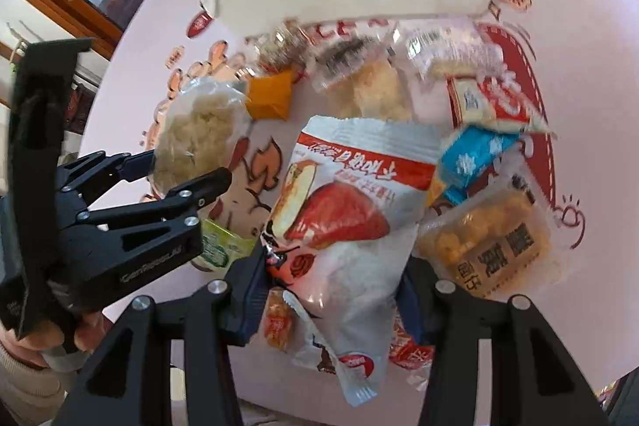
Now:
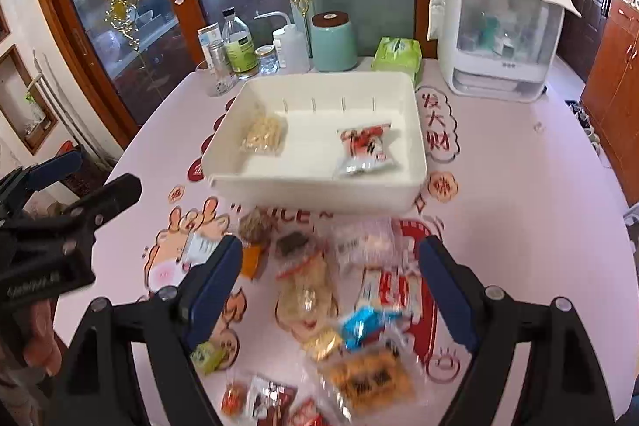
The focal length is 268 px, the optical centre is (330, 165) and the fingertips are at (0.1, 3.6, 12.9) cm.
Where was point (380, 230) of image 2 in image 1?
[462, 24]
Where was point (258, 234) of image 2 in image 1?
[288, 54]
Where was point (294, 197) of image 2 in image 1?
out of view
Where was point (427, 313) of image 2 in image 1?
[538, 144]
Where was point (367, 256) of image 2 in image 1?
[457, 50]
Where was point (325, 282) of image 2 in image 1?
[400, 99]
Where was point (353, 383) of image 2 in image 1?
[478, 256]
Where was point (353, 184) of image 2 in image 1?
out of view
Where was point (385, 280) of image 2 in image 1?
[486, 88]
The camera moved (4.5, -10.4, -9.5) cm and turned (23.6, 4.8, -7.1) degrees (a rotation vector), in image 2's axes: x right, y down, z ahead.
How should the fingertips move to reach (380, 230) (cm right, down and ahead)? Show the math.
Match in image 1: (462, 24)
Lens distortion: too large to triangulate
Depth ≈ 32.6 cm
Right of the camera ≈ 6.3 cm
Down from the camera ≈ 8.2 cm
From the fingertips = (right, down, depth) - fingertips = (6.3, 8.2, 32.6) - (0.1, 3.6, 12.9) = (6.2, 4.6, 19.7) cm
Would closing now pinch that exact spot? no
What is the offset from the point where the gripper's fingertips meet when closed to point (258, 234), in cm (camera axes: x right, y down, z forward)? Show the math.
Match in image 1: (288, 54)
Lens distortion: too large to triangulate
Depth ≈ 35.5 cm
Right of the camera ≈ -9.9 cm
Down from the camera ≈ 9.7 cm
From the fingertips = (right, down, depth) - fingertips = (-9.9, 9.7, 35.5) - (0.1, 3.6, 12.9) = (-10.0, 6.1, 22.6) cm
Would closing now pinch that exact spot? no
